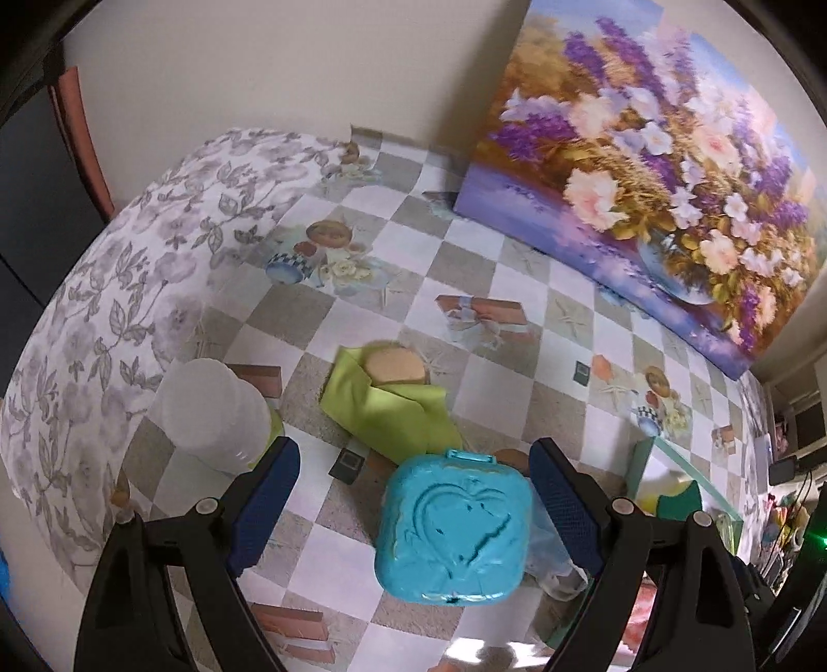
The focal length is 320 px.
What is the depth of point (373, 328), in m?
0.279
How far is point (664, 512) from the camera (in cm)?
20.7
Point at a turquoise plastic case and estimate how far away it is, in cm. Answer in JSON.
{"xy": [455, 527], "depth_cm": 14.0}
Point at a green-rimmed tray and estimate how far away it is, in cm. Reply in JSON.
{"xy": [638, 455], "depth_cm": 25.0}
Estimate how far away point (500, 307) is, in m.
0.312
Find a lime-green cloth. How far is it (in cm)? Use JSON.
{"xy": [392, 408], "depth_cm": 21.4}
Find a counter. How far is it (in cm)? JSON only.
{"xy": [476, 289], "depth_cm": 31.7}
